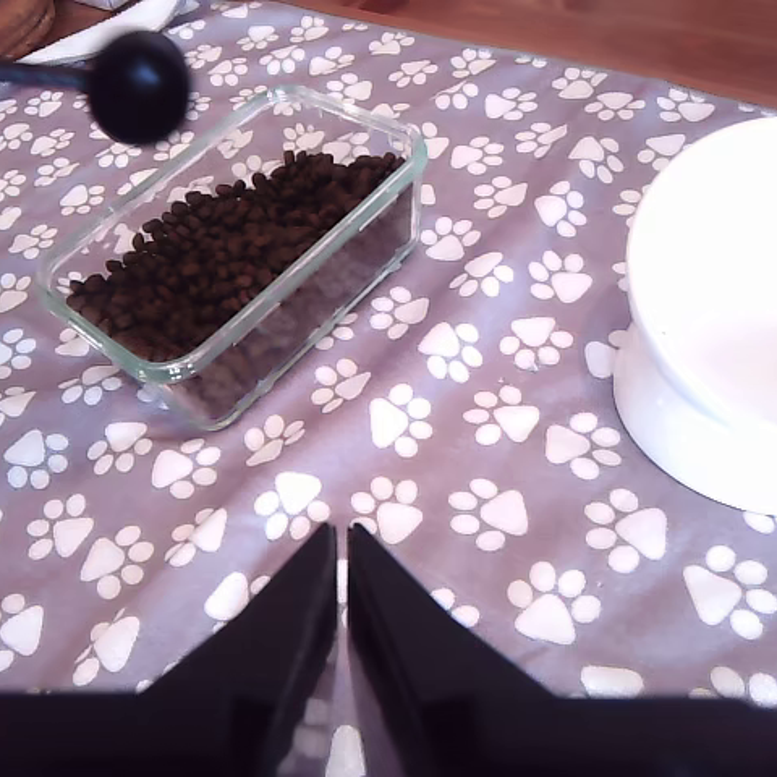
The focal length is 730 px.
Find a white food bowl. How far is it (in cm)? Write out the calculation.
Pixel: (727, 360)
Edge pixels: (725, 130), (725, 502)
Size in pixels = 502 - 130 = 372 px
Physical size ≈ 14.2 cm
Depth = focal length · physical size / size in pixels = 730 · 14.2 / 372 = 27.9 cm
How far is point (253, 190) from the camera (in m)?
0.41
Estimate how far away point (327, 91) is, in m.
0.51
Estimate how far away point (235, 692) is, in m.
0.08
